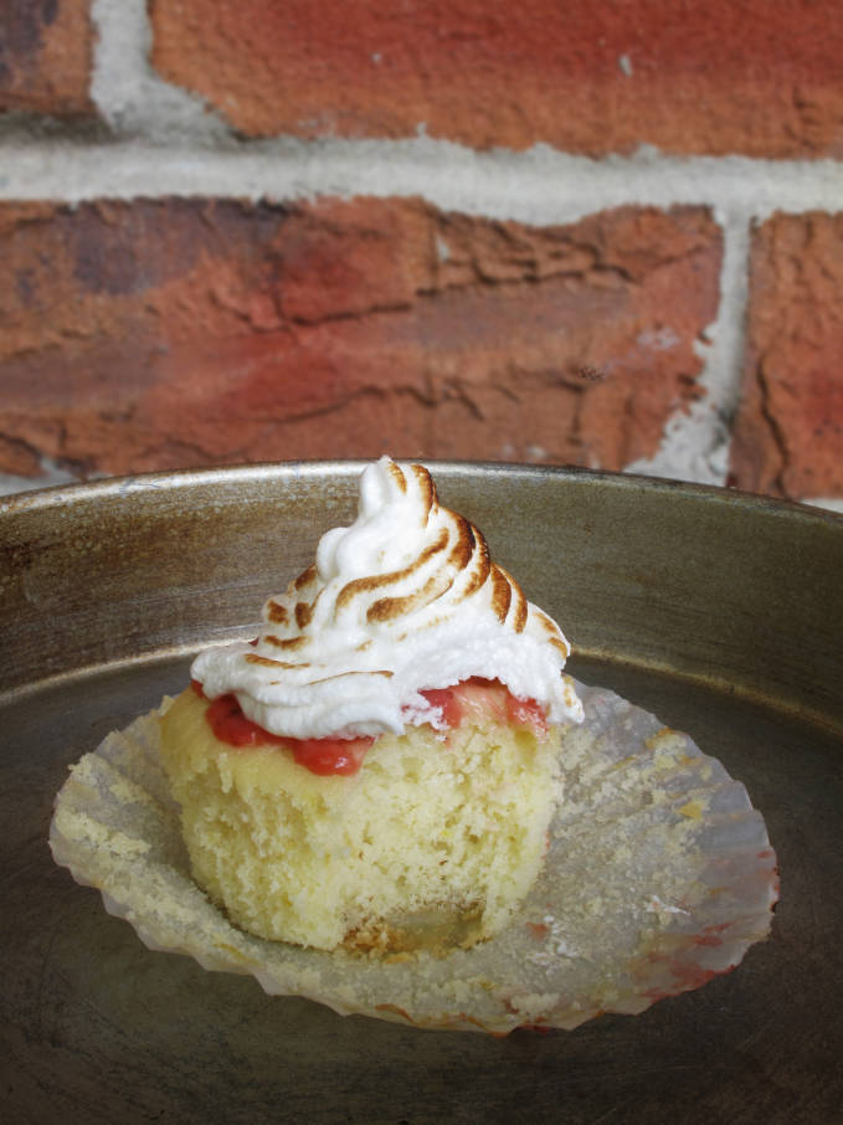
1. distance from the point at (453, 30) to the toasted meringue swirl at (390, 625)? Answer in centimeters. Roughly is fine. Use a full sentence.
The estimated distance from the toasted meringue swirl at (390, 625) to the point at (453, 30) is 20 centimeters.
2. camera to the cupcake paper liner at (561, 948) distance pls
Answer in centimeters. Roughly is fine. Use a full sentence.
The cupcake paper liner at (561, 948) is at a depth of 29 centimeters.
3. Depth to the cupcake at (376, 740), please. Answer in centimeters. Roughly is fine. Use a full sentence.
The cupcake at (376, 740) lies at roughly 29 centimeters from the camera.
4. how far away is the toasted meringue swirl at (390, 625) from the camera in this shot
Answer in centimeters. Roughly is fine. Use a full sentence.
Along the camera's viewing axis, the toasted meringue swirl at (390, 625) is 30 centimeters out.
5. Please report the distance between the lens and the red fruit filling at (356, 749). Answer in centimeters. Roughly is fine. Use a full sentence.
The red fruit filling at (356, 749) appears at a camera distance of 29 centimeters.
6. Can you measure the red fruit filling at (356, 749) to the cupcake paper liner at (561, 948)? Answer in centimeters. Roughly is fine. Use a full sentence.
The distance separating the red fruit filling at (356, 749) and the cupcake paper liner at (561, 948) is roughly 5 centimeters.
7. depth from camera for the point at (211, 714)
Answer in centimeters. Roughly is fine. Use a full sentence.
From the viewpoint of this photo, the point at (211, 714) is 30 centimeters away.
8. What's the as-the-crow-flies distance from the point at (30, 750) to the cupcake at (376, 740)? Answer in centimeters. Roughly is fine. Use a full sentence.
The segment joining the point at (30, 750) and the cupcake at (376, 740) has a length of 7 centimeters.
